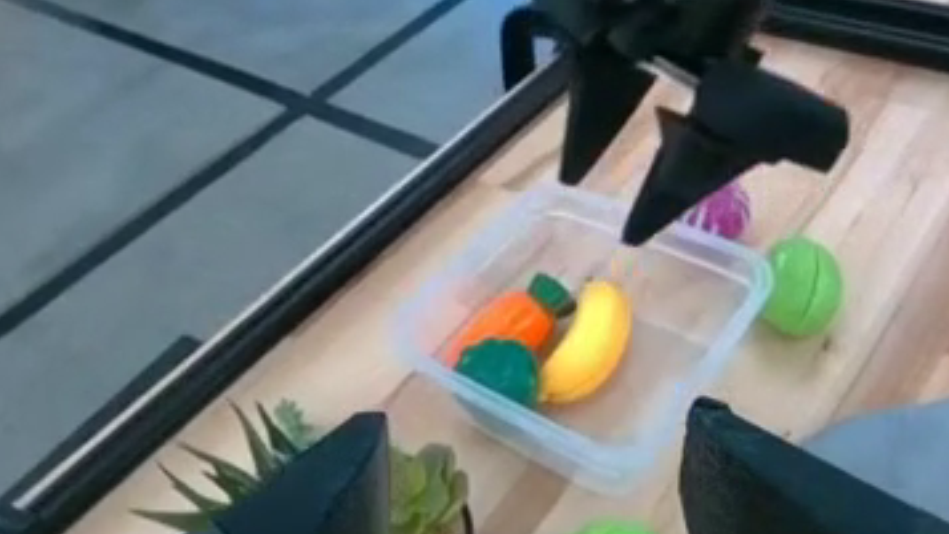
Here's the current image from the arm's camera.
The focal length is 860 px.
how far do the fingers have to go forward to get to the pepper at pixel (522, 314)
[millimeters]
roughly 390 mm
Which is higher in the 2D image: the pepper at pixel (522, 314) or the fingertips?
the pepper at pixel (522, 314)
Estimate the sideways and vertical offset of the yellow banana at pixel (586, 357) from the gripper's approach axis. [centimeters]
right 6.8 cm and down 15.0 cm
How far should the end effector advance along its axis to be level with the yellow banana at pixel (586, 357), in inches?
roughly 14.3 in
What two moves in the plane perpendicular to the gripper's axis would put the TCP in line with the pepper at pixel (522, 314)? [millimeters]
right 32 mm and down 133 mm
